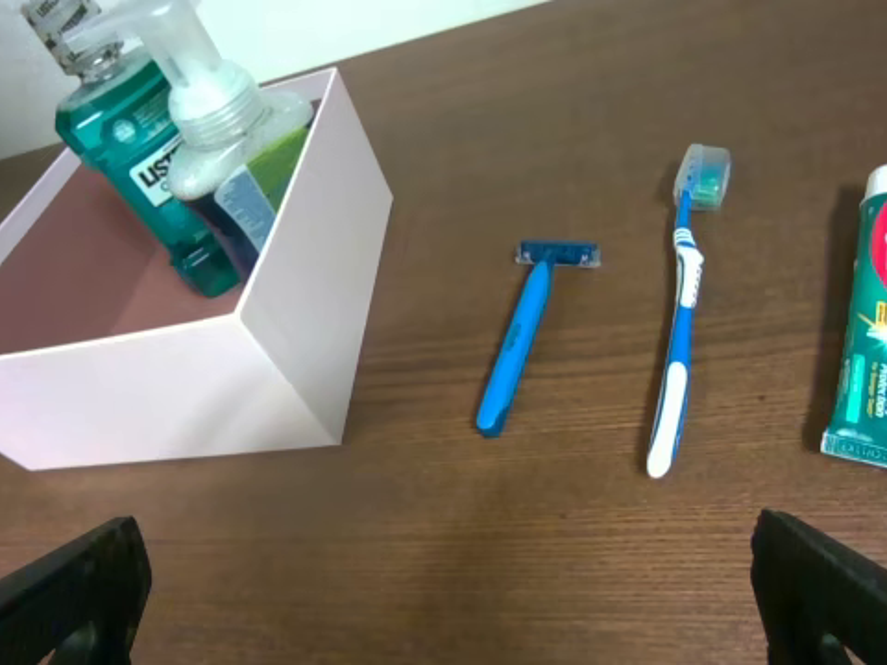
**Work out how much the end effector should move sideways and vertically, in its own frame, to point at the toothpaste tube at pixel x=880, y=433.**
right by 0.151 metres and down by 0.045 metres

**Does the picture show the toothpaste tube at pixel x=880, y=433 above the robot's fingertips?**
yep

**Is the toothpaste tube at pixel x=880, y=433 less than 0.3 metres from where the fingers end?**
yep

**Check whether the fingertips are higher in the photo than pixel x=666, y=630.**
yep

